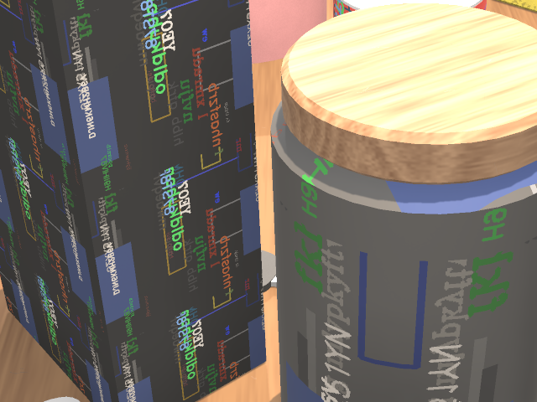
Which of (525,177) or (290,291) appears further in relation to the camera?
(290,291)

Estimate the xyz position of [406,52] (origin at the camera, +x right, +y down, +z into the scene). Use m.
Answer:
(0.037, -0.040, 0.281)

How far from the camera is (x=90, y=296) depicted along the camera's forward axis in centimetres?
33.4

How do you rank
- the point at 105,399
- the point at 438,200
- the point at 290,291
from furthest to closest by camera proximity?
1. the point at 105,399
2. the point at 290,291
3. the point at 438,200

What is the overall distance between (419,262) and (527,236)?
0.096 ft

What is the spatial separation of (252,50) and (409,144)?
1.157ft

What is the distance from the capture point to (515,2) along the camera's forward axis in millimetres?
642

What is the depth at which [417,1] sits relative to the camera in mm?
340

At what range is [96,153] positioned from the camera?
0.981 feet

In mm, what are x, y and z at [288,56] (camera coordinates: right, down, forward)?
(5, -39, 282)

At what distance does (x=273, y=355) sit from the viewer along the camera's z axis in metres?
0.40

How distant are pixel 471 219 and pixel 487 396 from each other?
0.217 feet

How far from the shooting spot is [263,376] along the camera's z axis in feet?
1.28

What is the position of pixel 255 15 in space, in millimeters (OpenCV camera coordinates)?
(-7, -103, 577)

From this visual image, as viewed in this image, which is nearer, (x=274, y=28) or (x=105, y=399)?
(x=105, y=399)

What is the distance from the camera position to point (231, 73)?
1.042 ft

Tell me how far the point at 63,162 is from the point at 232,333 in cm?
10.2

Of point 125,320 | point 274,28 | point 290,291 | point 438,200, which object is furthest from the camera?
point 274,28

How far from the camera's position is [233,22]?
309 millimetres

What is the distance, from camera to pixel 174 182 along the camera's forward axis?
0.32m

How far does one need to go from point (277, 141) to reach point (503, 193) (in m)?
0.06
